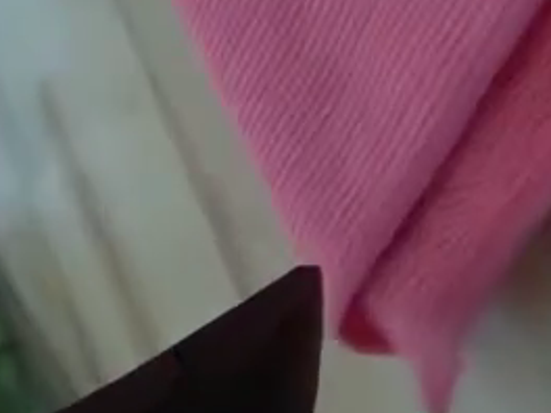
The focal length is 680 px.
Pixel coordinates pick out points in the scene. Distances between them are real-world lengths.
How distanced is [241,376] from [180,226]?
0.518 ft

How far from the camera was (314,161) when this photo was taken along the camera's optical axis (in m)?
0.131

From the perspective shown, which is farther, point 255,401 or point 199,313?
point 199,313

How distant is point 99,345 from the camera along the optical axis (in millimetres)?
310

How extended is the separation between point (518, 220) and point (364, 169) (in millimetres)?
30

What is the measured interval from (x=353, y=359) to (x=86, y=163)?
0.460ft

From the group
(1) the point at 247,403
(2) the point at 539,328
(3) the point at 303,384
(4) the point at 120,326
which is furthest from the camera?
(4) the point at 120,326

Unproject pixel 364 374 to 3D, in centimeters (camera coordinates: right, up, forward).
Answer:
(2.3, -4.3, 17.3)

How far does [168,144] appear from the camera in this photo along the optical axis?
0.219 metres

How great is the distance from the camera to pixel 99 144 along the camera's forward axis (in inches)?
10.05

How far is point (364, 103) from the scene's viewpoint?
122mm

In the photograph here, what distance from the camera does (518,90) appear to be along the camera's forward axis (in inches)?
4.17

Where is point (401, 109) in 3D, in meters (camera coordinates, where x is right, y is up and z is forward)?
(0.022, 0.017, 0.116)

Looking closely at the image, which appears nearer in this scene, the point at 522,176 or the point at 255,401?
the point at 255,401

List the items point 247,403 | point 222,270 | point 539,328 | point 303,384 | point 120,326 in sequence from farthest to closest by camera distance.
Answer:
point 120,326 > point 222,270 > point 539,328 > point 303,384 > point 247,403

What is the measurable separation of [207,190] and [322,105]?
3.35 inches

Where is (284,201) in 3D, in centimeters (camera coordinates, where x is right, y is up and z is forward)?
(0.2, 0.1, 13.8)

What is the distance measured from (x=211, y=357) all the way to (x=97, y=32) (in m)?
0.182

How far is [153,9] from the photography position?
0.204m

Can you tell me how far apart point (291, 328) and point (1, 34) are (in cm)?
25.6

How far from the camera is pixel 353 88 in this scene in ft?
0.403

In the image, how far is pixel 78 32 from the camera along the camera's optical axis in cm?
24.4
